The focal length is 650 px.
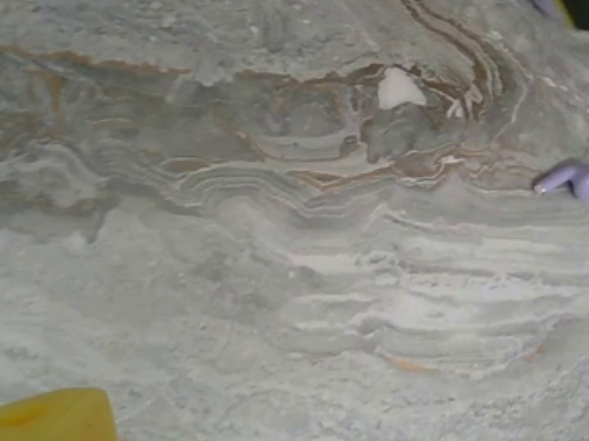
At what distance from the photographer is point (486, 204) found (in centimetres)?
27.4

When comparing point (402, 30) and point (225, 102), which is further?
point (402, 30)

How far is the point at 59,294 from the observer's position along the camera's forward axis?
22.9 centimetres

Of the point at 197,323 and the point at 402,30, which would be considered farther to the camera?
the point at 402,30

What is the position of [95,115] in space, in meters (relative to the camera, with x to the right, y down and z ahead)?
(-0.071, -0.038, 0.237)

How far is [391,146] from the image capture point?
26.4 centimetres

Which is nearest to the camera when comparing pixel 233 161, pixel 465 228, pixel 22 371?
pixel 22 371

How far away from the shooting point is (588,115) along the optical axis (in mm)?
291

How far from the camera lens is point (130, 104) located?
0.788 feet

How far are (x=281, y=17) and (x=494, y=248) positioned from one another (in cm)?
13.2

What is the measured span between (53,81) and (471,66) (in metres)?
0.171

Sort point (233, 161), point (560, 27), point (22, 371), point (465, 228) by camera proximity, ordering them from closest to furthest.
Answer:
point (22, 371) < point (233, 161) < point (465, 228) < point (560, 27)

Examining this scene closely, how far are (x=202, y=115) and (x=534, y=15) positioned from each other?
163 millimetres

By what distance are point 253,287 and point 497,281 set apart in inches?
4.15

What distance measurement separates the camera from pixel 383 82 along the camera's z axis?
26.6 cm

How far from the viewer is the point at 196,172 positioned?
0.800 feet

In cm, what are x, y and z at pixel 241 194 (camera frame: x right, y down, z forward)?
(-2.0, -1.0, 24.8)

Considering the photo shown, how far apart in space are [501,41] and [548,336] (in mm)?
134

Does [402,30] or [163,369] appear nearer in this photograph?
[163,369]

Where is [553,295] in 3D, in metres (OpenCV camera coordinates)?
(0.115, 0.033, 0.278)

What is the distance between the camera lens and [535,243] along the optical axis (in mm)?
278

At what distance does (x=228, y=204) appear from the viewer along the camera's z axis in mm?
246

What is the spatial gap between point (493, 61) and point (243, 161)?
123 mm
